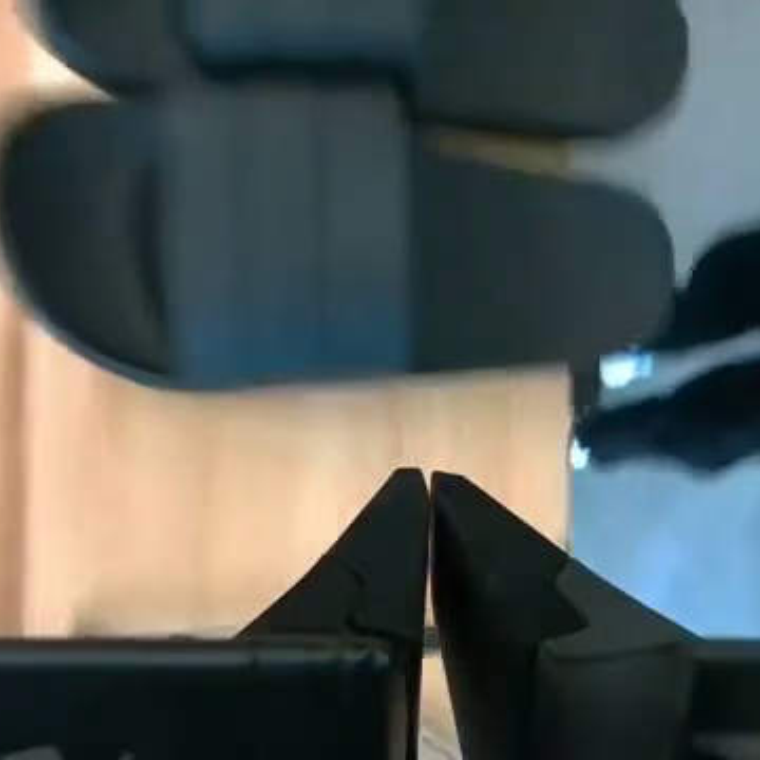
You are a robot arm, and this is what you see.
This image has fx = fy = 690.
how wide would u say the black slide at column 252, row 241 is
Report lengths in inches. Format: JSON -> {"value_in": 4.0}
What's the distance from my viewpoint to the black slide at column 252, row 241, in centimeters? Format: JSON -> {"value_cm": 22.9}
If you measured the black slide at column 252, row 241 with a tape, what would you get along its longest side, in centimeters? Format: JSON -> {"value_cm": 22.0}
